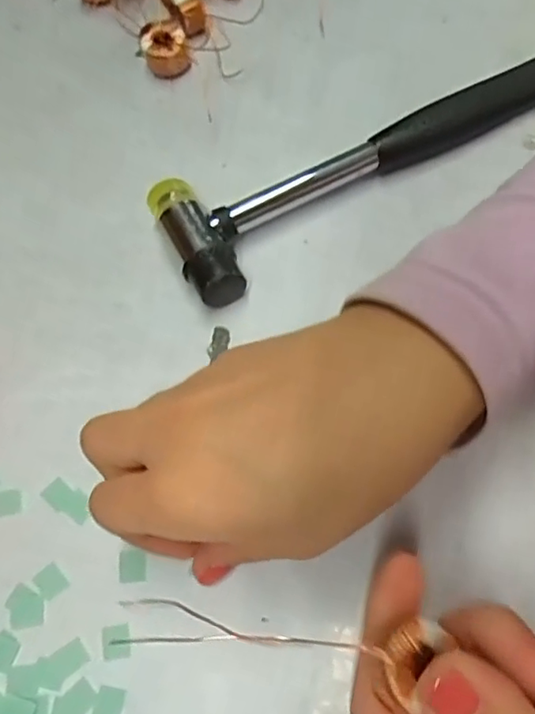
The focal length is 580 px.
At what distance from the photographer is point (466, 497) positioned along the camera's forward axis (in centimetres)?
22.5

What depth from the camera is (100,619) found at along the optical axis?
0.229 meters

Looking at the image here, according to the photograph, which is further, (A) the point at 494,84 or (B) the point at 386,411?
(A) the point at 494,84

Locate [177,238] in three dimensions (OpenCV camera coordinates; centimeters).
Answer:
(-3.8, -5.1, 26.6)

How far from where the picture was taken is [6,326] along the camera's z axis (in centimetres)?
28.8

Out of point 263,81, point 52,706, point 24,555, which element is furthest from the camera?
point 263,81

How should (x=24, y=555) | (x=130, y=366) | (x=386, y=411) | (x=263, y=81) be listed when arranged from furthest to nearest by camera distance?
(x=263, y=81) → (x=130, y=366) → (x=24, y=555) → (x=386, y=411)

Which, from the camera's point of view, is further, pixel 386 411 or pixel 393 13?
pixel 393 13

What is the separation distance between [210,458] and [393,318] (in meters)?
0.066

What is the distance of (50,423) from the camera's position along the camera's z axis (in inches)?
10.47

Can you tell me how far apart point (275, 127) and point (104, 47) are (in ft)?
0.356

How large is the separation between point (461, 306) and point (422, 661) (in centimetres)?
9.6

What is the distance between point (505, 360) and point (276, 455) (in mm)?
70

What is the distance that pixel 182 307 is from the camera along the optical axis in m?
0.272

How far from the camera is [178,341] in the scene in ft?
0.888

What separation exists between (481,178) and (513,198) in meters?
0.098

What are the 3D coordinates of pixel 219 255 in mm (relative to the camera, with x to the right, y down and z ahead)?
(-20, -43, 261)

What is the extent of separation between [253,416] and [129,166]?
0.190 metres

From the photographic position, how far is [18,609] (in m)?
0.236

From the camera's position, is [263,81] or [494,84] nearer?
[494,84]

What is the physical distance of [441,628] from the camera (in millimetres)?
149

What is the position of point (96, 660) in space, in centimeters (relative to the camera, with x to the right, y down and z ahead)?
(-6.4, 11.5, 22.4)

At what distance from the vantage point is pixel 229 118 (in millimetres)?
315
